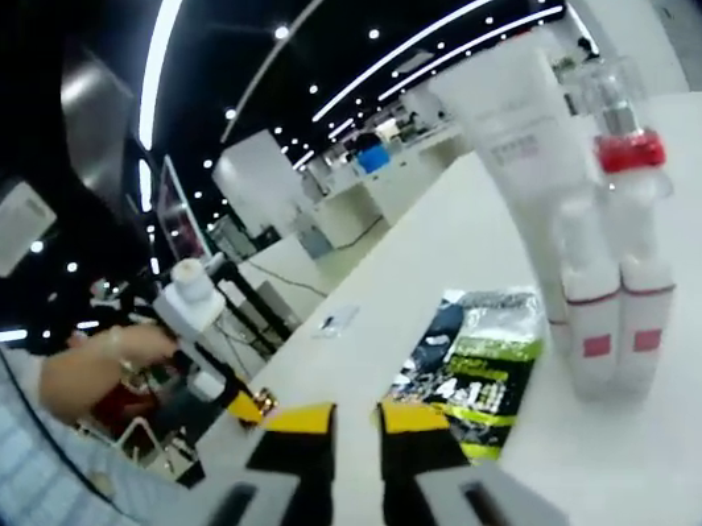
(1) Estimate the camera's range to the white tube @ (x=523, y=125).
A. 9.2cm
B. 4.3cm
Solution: A
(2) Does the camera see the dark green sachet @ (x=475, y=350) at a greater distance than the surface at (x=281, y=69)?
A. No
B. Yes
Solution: A
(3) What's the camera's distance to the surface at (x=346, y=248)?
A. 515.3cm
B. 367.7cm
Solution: B
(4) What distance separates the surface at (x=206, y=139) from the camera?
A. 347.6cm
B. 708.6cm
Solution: A
